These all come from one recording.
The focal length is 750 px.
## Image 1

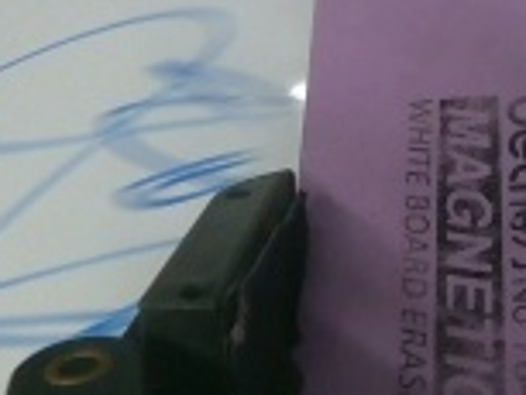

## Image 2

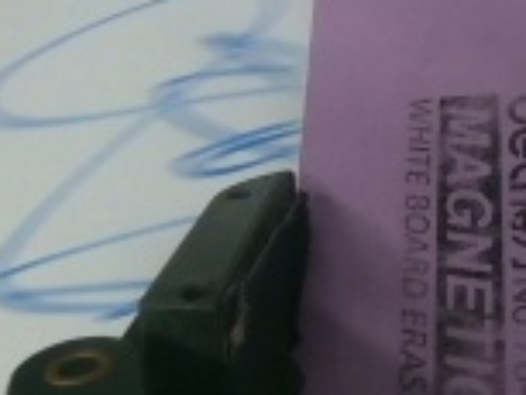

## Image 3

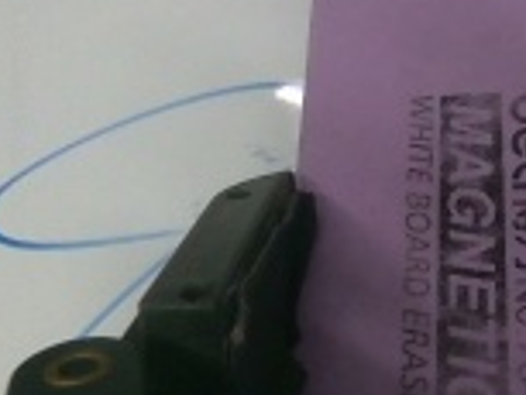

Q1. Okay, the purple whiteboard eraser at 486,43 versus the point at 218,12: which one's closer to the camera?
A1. Going with the purple whiteboard eraser at 486,43.

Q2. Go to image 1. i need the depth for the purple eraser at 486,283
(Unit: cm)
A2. About 8.2 centimetres from the camera.

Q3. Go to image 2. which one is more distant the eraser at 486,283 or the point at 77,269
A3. The farther one is the point at 77,269.

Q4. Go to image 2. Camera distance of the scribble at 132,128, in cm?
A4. The camera is 16.1 centimetres from the scribble at 132,128.

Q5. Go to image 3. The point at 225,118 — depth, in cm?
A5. Close to 14.9 centimetres.

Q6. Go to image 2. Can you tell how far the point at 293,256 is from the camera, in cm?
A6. 8.7 centimetres.

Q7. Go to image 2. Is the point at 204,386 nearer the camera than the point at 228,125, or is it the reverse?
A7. The closer one is the point at 204,386.

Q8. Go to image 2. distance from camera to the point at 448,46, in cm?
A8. About 9.4 centimetres from the camera.

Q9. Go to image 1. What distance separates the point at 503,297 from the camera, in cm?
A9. Estimated at 8.0 centimetres.

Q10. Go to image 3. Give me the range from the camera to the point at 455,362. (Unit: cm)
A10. The point at 455,362 sits about 7.9 centimetres away.

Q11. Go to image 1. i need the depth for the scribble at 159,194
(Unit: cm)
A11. Around 15.1 centimetres.

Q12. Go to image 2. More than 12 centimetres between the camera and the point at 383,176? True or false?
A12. false

